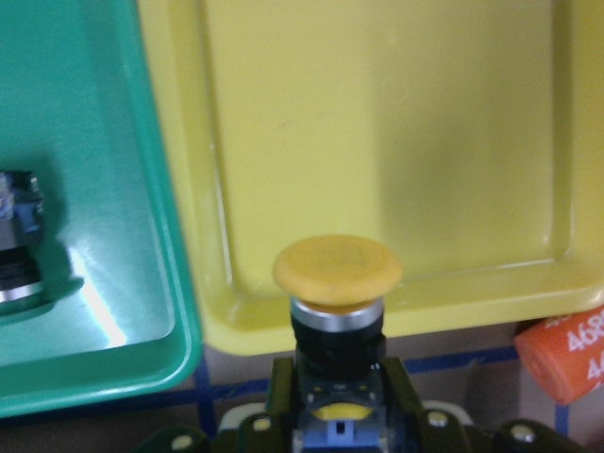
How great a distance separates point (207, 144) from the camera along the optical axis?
24.7 cm

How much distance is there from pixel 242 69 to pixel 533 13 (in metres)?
0.17

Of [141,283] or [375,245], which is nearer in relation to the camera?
[375,245]

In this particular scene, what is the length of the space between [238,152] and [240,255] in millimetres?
61

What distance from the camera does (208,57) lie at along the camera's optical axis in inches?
9.56

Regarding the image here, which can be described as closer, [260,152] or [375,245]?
[375,245]

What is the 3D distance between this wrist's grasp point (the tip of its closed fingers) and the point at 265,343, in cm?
9.0

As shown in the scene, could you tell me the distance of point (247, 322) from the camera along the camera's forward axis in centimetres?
24.9

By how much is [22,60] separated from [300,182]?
16.5 centimetres

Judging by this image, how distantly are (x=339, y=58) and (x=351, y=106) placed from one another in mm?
27

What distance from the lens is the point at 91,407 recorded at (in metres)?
0.27

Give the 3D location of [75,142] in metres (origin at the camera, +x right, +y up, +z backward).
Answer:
(-0.127, 0.047, -0.244)

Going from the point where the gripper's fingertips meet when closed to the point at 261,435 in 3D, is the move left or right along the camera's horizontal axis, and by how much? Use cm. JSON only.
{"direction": "left", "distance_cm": 2.2}

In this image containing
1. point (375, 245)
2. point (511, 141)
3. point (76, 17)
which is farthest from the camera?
point (511, 141)

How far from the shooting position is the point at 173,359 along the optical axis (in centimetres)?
24.3

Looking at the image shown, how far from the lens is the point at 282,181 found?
0.26m

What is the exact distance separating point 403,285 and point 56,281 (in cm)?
20.6

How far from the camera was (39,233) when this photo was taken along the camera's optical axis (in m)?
0.24

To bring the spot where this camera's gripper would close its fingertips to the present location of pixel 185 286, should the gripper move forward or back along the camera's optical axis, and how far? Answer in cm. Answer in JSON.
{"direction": "forward", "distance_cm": 7.0}

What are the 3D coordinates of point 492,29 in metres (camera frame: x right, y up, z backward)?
(0.108, 0.113, -0.250)

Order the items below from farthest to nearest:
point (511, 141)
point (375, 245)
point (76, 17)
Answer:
point (511, 141), point (76, 17), point (375, 245)

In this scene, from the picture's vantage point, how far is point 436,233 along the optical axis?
0.27m

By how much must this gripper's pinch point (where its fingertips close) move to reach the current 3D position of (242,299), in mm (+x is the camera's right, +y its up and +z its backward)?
(-49, 14, -102)

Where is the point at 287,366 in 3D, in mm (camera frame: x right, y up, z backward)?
(-6, -48, -149)

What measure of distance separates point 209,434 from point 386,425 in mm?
190

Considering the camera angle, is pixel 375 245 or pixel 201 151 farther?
pixel 201 151

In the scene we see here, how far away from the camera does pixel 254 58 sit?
245 mm
